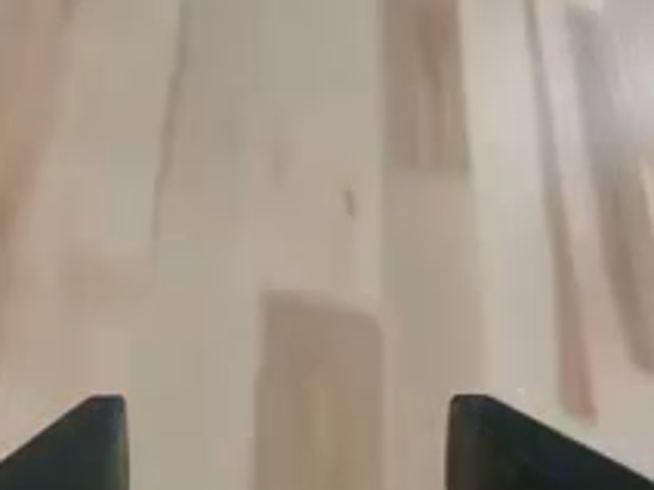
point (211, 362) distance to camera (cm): 34.1
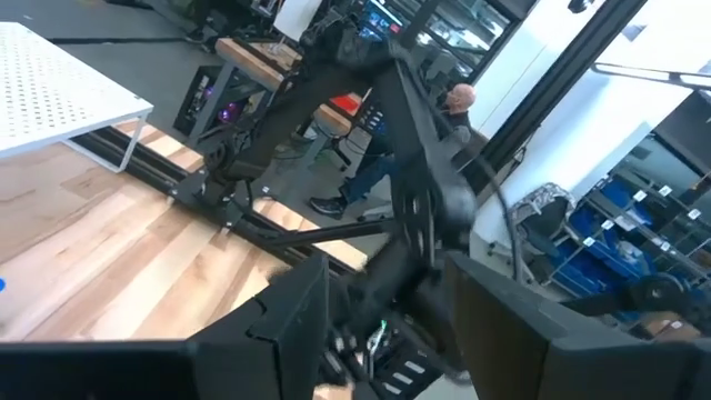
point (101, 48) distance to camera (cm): 285.3
